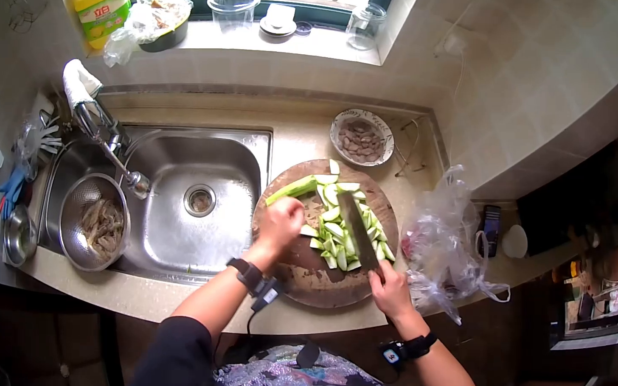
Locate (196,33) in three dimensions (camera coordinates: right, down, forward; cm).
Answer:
(-29.3, -38.4, 51.7)

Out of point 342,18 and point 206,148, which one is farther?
point 206,148

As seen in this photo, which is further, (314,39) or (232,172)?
(232,172)

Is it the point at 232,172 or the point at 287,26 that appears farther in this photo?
the point at 232,172

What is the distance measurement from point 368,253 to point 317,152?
0.312 metres

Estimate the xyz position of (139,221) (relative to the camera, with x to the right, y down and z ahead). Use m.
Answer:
(-0.546, 0.105, 0.708)

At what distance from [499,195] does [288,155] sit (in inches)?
25.40

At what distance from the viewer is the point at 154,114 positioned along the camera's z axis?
2.183 feet

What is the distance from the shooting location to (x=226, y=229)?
792mm

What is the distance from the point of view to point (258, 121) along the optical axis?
0.692 m

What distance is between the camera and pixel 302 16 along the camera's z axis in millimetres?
546

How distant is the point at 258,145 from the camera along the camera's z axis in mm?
703

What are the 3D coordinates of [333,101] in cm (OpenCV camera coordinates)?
(6.5, -25.3, 68.6)

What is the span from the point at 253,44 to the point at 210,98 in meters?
0.212

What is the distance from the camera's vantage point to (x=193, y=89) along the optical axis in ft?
2.058

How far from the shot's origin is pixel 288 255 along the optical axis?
0.542 meters

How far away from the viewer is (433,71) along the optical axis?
53.5cm

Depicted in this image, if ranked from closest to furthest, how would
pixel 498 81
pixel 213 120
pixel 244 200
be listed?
pixel 498 81, pixel 213 120, pixel 244 200

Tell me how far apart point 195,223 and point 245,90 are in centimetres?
43.9

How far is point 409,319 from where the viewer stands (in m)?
0.389

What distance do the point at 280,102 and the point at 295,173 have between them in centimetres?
21.3

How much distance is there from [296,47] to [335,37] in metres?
0.117

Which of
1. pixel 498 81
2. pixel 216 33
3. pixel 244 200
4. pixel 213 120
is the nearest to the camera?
pixel 498 81
